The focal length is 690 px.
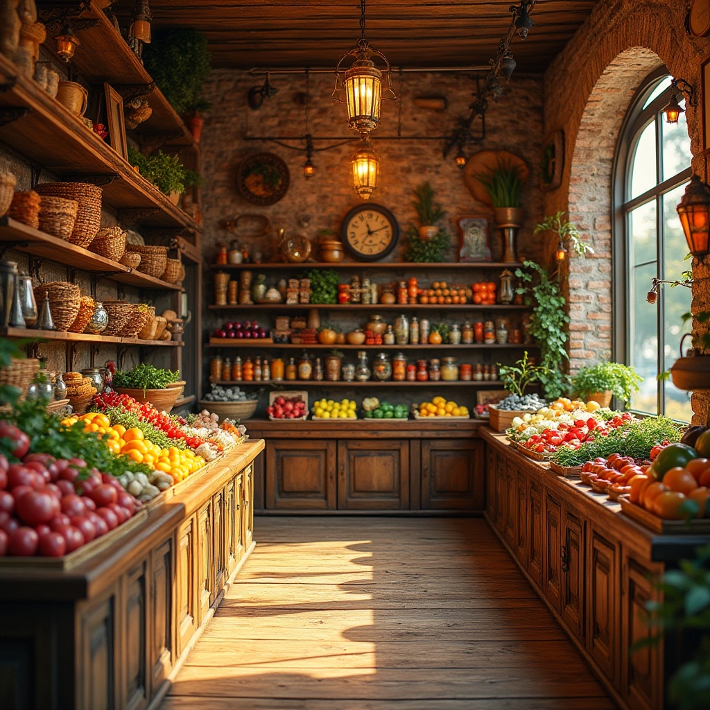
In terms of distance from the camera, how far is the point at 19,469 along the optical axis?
2.40 metres

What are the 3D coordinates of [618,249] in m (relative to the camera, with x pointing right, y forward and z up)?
(2.32, 6.09, 0.93)

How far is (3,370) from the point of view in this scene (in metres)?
2.99

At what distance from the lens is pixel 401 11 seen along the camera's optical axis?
18.5ft

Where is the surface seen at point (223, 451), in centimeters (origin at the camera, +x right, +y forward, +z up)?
(-90, 473, -66)

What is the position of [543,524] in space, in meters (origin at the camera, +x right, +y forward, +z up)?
(1.16, 4.25, -1.04)

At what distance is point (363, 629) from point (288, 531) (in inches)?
88.9

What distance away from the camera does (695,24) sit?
3.68 metres

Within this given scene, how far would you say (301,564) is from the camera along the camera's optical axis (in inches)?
196

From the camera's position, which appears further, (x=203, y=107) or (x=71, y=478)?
(x=203, y=107)

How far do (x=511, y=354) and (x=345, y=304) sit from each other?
5.86ft

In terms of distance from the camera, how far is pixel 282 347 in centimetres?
695

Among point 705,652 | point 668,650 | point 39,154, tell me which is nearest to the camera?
point 705,652

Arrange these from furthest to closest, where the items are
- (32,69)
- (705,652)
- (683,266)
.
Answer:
(683,266)
(32,69)
(705,652)

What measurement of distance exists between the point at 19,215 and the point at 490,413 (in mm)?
4339

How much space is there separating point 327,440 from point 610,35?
13.3 feet

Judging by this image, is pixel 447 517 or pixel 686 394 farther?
pixel 447 517

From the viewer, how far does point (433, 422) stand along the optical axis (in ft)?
21.4

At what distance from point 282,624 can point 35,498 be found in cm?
200

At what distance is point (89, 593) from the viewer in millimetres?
2123

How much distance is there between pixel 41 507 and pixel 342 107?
573 cm

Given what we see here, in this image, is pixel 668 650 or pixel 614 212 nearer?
pixel 668 650

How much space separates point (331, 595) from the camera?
432 centimetres
